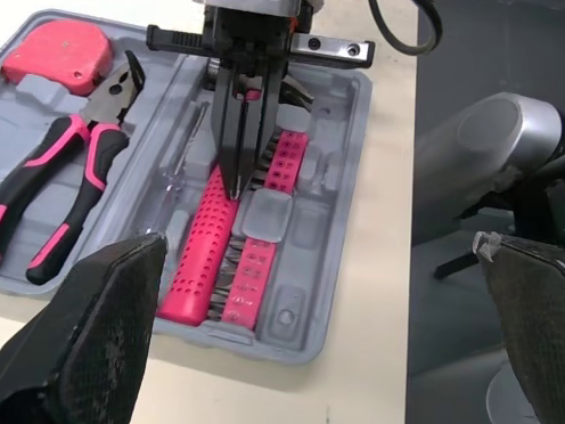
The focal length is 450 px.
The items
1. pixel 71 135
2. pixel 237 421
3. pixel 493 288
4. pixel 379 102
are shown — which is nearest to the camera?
pixel 493 288

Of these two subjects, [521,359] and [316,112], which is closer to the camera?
[521,359]

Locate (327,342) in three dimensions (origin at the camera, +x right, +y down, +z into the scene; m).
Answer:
(0.023, 0.065, 0.224)

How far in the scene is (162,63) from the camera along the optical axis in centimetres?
30.8

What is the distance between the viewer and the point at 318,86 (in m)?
0.299

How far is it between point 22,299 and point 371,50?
21.2cm

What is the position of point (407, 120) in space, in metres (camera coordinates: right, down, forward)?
(0.085, -0.062, 0.303)

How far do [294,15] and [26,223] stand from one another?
17.7 centimetres

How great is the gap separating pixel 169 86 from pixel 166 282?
13.1 centimetres

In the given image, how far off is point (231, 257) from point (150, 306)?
0.143 m

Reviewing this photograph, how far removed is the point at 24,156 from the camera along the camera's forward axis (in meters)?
0.256

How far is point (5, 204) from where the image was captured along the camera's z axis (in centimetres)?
23.1

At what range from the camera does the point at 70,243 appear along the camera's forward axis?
0.741 ft

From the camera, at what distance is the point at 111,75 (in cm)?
28.8

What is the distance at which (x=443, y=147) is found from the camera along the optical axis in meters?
0.423

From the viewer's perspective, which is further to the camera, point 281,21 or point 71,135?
point 71,135

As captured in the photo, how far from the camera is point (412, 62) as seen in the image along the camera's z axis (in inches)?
13.13

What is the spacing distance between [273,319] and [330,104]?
0.150 meters

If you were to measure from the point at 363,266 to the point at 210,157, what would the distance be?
0.106 meters

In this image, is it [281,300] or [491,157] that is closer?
[281,300]

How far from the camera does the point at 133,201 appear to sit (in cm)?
23.7

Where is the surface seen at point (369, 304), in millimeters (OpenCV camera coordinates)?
(46, 49, 235)

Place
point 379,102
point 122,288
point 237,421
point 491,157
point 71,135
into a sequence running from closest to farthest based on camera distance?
1. point 122,288
2. point 237,421
3. point 71,135
4. point 379,102
5. point 491,157
